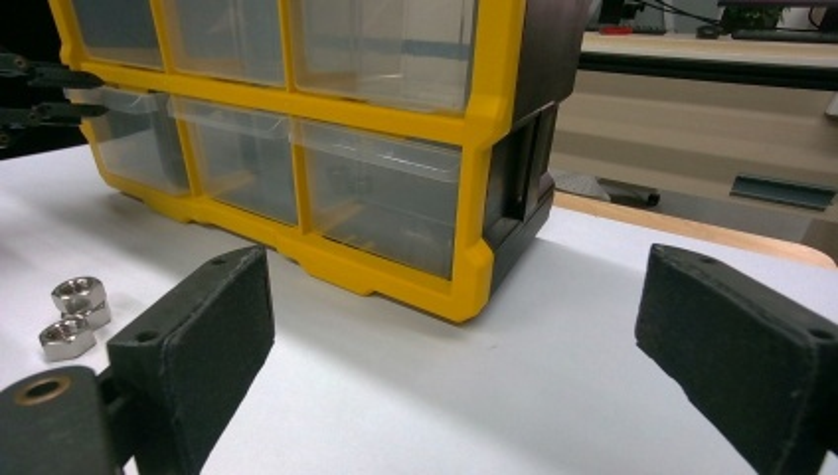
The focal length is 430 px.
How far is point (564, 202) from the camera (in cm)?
47.7
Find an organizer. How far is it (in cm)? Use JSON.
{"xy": [327, 125], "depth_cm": 24.5}
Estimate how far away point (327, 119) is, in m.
0.24
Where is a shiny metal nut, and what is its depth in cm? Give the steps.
Location: (68, 339)
Edges: (59, 321), (74, 358)
Apparent size = sqrt((74 - 59)**2 + (358 - 321)**2) = 40 px
True size ~ 2.1 cm
Distance = focal length * true size / apparent size = 430 * 2.1 / 40 = 22.6 cm
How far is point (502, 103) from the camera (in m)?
0.19
